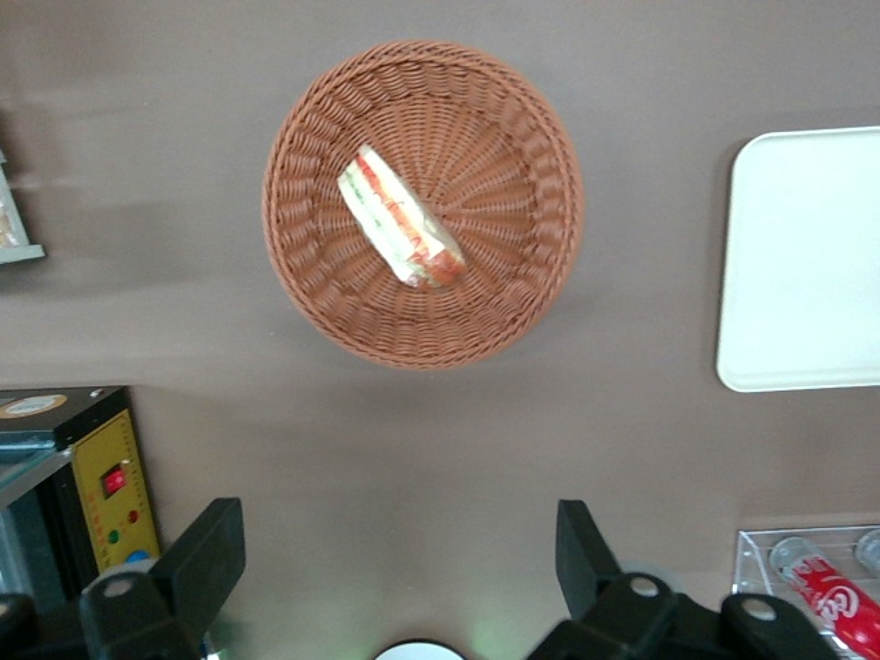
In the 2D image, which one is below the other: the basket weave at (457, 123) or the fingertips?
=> The fingertips
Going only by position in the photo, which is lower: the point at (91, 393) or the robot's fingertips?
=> The robot's fingertips
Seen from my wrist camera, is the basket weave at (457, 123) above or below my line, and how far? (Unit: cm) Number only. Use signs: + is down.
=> -19.6
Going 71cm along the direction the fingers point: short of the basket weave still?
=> No
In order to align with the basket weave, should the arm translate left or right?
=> right
